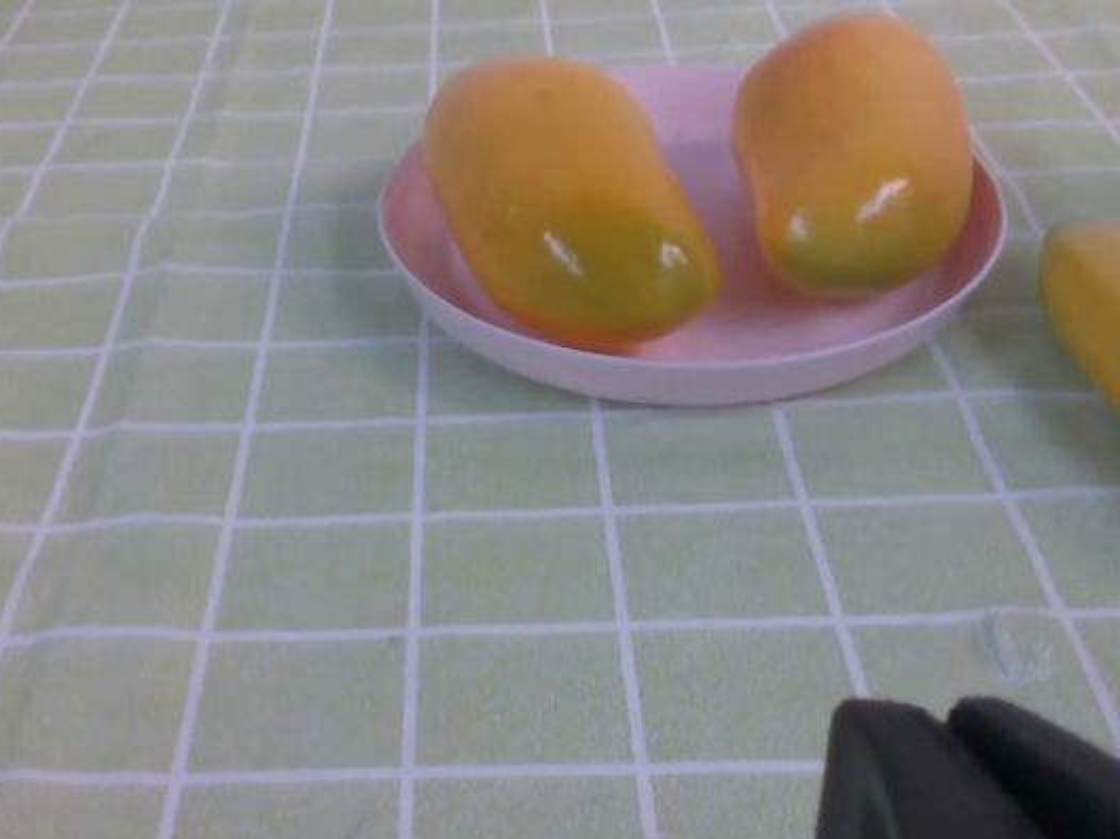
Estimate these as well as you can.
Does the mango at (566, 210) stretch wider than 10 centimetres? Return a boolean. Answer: False
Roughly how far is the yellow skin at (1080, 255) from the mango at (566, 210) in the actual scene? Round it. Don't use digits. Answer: Fourteen centimetres
